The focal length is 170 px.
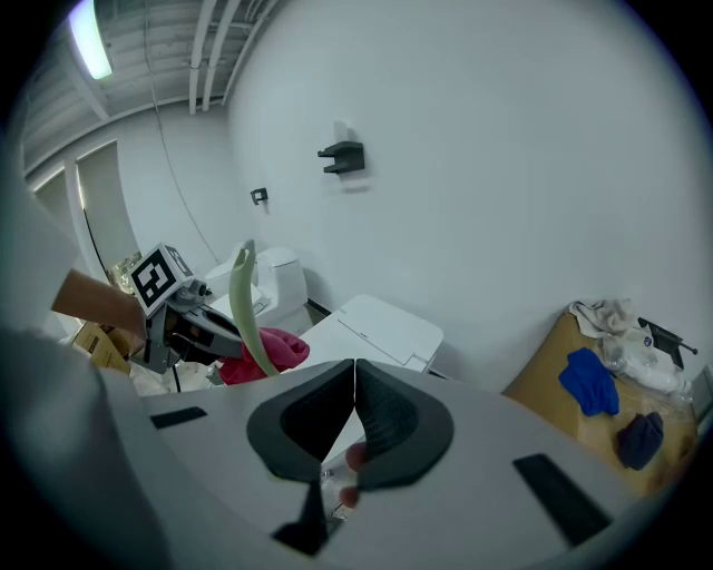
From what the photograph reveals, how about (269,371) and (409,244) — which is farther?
(409,244)

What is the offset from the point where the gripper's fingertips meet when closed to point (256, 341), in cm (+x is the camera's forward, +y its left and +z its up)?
(5.4, 10.4, -1.0)

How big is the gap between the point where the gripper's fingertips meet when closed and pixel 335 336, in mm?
484

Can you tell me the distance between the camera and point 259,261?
1.062 m

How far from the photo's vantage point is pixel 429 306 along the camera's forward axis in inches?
25.53

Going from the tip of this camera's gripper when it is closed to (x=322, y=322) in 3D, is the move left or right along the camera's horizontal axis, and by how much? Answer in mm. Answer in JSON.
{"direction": "left", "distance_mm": 136}

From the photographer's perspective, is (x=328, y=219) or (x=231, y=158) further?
(x=231, y=158)

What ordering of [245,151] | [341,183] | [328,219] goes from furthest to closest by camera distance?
[245,151], [328,219], [341,183]

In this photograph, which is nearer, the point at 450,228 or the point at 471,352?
the point at 450,228

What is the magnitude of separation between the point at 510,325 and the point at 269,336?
66.2cm

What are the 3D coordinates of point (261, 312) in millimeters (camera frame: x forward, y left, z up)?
(886, 569, -168)

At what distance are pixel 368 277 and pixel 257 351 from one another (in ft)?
2.273

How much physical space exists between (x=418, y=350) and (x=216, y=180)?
2.776 meters

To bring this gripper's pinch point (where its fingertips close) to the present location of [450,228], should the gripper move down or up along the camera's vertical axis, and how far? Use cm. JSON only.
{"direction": "up", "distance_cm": 22.1}

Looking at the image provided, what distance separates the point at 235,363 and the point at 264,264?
96.0cm

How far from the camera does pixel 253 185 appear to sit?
1.392m

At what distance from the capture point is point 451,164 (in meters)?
0.376

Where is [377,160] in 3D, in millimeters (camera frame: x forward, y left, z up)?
(521, -62, 437)

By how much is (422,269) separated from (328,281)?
2.257ft

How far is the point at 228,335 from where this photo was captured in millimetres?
179

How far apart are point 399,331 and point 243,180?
2.269m

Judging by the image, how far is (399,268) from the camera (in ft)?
2.216

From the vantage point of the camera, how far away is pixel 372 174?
56.0cm

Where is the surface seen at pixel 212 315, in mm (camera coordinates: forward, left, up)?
(209, 227, -50)

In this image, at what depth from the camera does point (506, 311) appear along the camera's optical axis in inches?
17.10

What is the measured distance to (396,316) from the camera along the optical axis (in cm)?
60.5

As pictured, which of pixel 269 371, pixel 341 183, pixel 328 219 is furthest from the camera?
pixel 328 219
